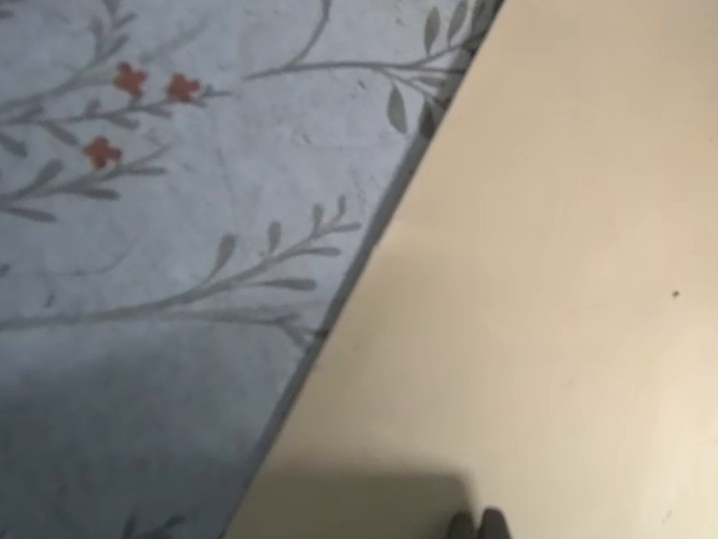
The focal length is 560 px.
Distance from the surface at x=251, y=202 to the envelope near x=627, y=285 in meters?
Around 0.072 m, point to point.
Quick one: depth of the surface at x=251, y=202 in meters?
Its depth is about 0.089 m.
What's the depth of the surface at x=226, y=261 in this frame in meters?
It's about 0.088 m away.
